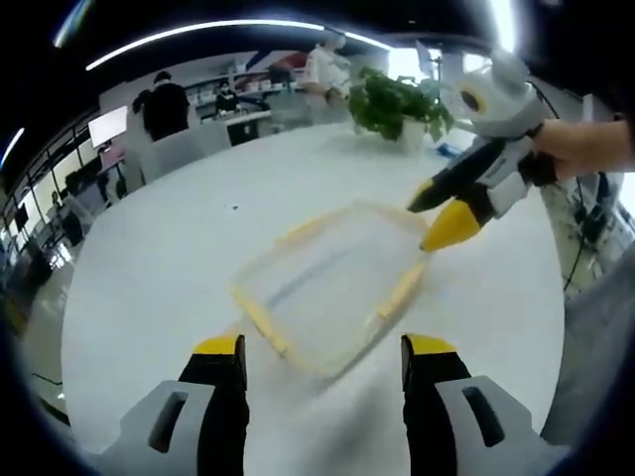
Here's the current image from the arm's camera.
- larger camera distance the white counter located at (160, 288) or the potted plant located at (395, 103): The potted plant.
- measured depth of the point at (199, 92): 2.87 meters.
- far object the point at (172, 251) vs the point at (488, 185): The point at (172, 251).
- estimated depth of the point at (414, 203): 0.22 meters.
